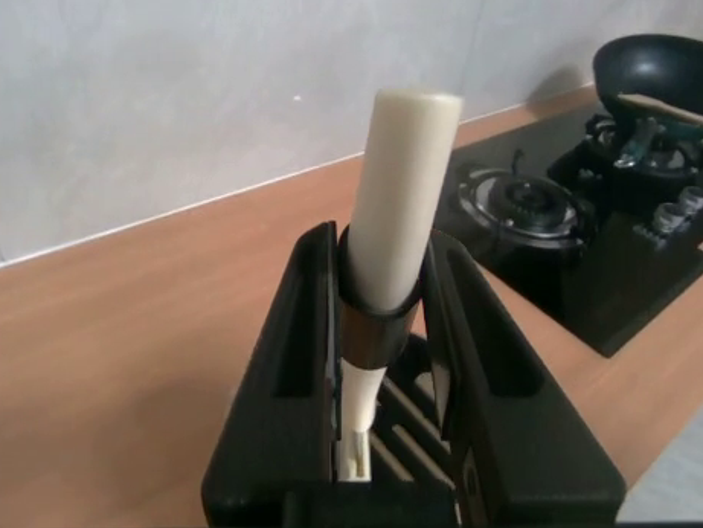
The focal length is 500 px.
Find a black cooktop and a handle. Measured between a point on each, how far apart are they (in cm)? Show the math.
Black cooktop: at (598, 235), depth ~ 65.4 cm
Handle: at (636, 148), depth ~ 69.8 cm
Offset across the image ~ 14.9 cm
Depth offset = 69.8 - 65.4 = 4.4 cm
Total distance = sqrt(offset across the image**2 + depth offset**2) = sqrt(14.9**2 + 4.4**2) = 15.5 cm
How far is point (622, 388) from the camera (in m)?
0.482
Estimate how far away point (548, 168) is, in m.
0.762
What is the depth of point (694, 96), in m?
0.847
